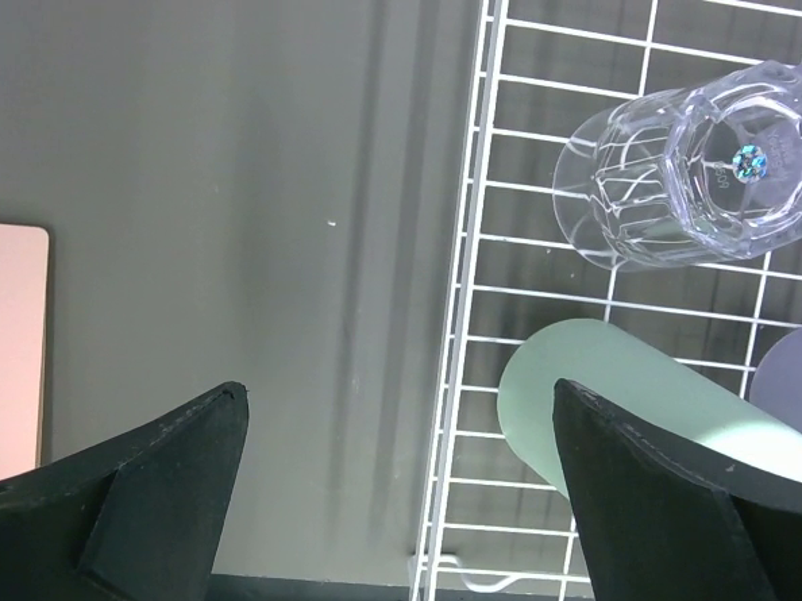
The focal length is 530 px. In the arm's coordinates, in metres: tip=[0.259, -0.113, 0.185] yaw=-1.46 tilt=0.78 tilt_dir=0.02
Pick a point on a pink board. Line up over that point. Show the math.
Pink board: pixel (2, 259)
Going straight down, the gripper lands at: (374, 330)
Gap right in the image: about -0.209 m
Gap up in the image: about 0.042 m
Image right, in the arm's axes = (cos(yaw), sin(yaw)) = (cos(-1.46), sin(-1.46)) = (0.111, -0.994)
Image up, in the arm's axes = (-sin(yaw), cos(yaw)) = (0.994, 0.111)
Move = gap right * image right + gap up * image up = -0.209 * (0.111, -0.994) + 0.042 * (0.994, 0.111) = (0.019, 0.212) m
Target = tip + move = (0.259, -0.113) + (0.019, 0.212) = (0.278, 0.099) m
Length of the move = sqrt(0.019^2 + 0.212^2) = 0.213 m
Lined up already (within 0.02 m)? 0.213 >= 0.02, so no
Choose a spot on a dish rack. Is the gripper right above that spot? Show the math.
Dish rack: pixel (566, 60)
Going straight down, the gripper lands at: (374, 330)
Gap right in the image: about 0.112 m
Gap up in the image: about 0.156 m
Image right, in the arm's axes = (cos(yaw), sin(yaw)) = (cos(-1.46), sin(-1.46)) = (0.111, -0.994)
Image up, in the arm's axes = (-sin(yaw), cos(yaw)) = (0.994, 0.111)
Move = gap right * image right + gap up * image up = 0.112 * (0.111, -0.994) + 0.156 * (0.994, 0.111) = (0.167, -0.094) m
Target = tip + move = (0.259, -0.113) + (0.167, -0.094) = (0.426, -0.207) m
Length of the move = sqrt(0.167^2 + (-0.094)^2) = 0.192 m
Lined up (within 0.02 m)? 0.192 >= 0.02, so no
